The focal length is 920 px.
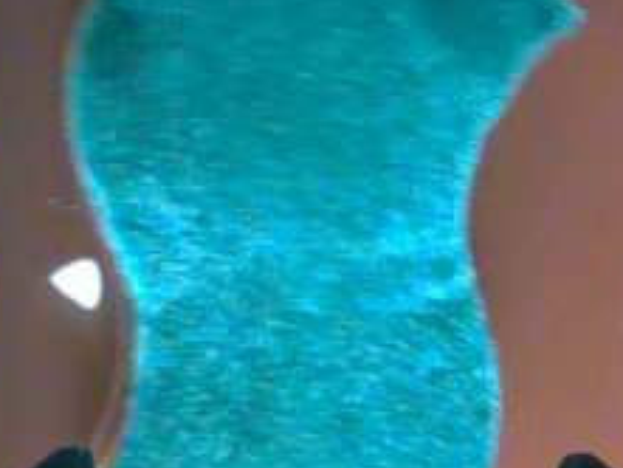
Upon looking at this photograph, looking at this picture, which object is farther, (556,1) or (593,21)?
(593,21)

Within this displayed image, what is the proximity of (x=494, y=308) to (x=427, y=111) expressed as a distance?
0.056m

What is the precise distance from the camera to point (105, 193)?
144 millimetres

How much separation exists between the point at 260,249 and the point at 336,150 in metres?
0.020

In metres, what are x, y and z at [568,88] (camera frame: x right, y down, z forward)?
(0.047, -0.027, 0.164)

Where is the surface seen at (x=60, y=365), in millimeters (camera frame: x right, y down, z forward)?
(-47, 25, 176)

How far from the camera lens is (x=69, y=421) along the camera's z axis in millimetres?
181

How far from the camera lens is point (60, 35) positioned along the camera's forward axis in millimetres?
154

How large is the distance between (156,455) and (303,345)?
1.26 inches

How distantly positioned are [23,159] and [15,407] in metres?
0.050

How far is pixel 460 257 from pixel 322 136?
0.107 ft

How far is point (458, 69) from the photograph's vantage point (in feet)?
0.446

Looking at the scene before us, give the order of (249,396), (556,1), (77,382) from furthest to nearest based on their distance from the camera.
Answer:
1. (77,382)
2. (249,396)
3. (556,1)

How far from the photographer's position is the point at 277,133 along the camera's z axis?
13.9 cm

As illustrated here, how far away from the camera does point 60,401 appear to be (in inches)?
7.04

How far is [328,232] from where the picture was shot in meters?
0.145

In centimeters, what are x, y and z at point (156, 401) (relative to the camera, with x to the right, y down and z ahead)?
(-2.6, 2.8, 15.5)

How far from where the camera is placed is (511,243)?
0.573 ft

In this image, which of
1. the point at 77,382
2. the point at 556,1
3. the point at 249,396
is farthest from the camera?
the point at 77,382

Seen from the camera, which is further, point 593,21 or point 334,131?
point 593,21

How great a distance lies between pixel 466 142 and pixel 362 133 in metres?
0.016

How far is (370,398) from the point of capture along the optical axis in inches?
6.14

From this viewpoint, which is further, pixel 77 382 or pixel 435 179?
pixel 77 382
